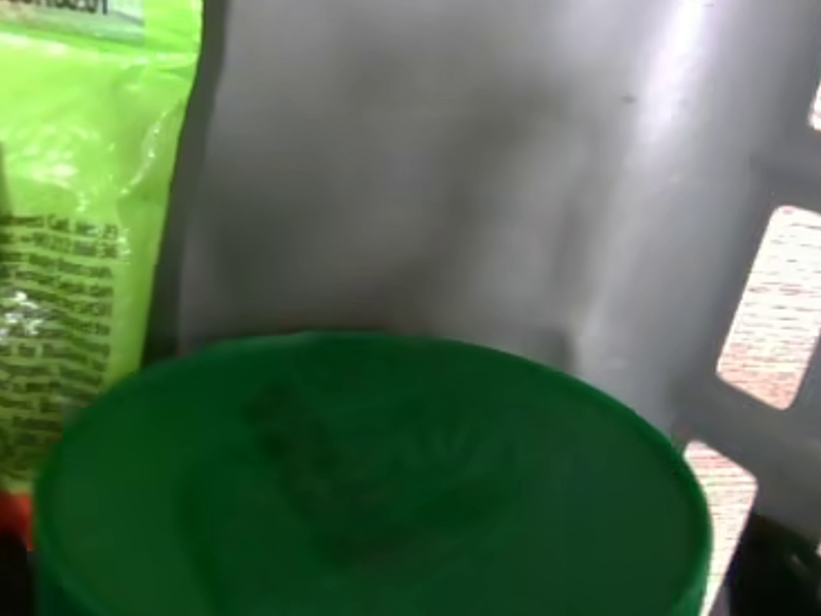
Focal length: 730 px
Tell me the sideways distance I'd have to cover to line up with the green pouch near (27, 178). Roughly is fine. 40 mm left.
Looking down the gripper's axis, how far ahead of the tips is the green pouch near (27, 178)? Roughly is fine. 10 mm.
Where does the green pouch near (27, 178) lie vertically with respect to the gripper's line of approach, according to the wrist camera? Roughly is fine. 50 mm up.
